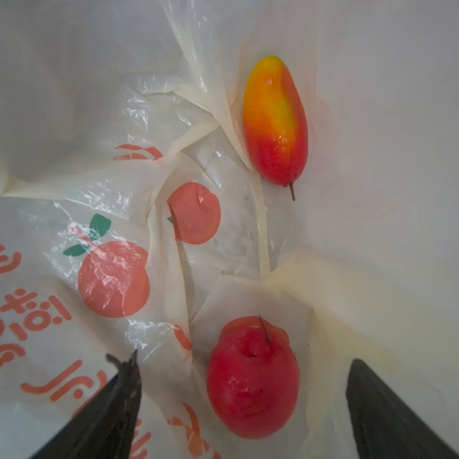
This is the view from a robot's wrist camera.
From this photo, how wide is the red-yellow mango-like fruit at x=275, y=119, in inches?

Around 1.9 inches across.

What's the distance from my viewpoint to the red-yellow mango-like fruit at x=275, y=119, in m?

About 0.186 metres from the camera.

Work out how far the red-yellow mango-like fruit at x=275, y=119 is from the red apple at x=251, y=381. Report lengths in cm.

About 16.7 centimetres apart.

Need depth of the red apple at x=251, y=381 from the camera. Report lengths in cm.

Around 16.4 centimetres.

